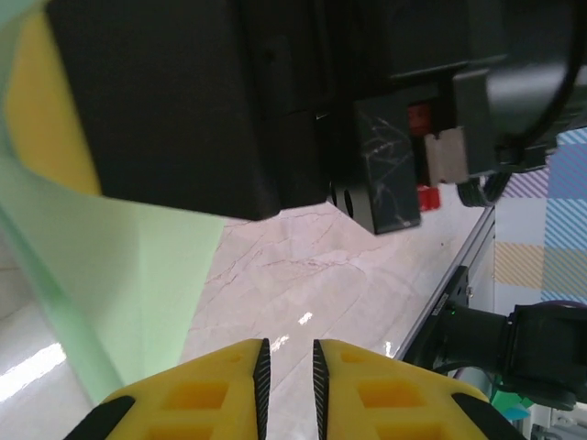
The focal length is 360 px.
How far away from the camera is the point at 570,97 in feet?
0.268

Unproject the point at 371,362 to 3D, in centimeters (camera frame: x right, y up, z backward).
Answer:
(1.7, -2.9, -7.4)

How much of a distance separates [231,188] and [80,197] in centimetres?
6.7

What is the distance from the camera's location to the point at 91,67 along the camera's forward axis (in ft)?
0.217

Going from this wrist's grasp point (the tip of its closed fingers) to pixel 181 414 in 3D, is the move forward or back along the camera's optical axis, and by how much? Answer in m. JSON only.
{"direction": "back", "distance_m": 0.036}

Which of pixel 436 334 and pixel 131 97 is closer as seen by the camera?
pixel 131 97

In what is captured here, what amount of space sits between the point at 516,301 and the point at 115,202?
0.750m

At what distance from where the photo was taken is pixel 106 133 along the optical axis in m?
0.069

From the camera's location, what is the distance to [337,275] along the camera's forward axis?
0.236m

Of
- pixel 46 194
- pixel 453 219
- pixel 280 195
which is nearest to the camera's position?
pixel 280 195

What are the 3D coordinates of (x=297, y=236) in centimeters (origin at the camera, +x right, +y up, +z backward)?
(0.5, -0.9, -19.9)

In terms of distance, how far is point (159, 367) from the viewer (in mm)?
139

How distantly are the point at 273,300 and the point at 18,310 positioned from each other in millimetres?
112

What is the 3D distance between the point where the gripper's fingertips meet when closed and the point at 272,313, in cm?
9.7

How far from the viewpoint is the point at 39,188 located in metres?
0.103

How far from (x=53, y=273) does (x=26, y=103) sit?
53mm

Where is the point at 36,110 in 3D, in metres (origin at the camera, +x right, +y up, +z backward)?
(-0.053, 0.023, -0.075)

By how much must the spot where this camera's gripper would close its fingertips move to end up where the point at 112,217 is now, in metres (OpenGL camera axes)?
(-0.060, 0.036, -0.027)

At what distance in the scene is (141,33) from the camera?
6.5 centimetres

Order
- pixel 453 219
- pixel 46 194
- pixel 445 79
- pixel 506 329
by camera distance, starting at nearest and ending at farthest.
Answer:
pixel 445 79
pixel 46 194
pixel 506 329
pixel 453 219

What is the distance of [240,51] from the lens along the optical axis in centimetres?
6.7

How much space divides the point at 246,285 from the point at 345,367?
0.104m

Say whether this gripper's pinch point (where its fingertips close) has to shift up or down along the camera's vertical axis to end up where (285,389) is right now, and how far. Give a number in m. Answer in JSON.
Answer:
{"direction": "down", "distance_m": 0.060}

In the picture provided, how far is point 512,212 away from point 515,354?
1.162 feet

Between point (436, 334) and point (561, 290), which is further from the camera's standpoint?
point (561, 290)

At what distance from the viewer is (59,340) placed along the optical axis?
0.110 metres

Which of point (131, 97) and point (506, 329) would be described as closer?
point (131, 97)
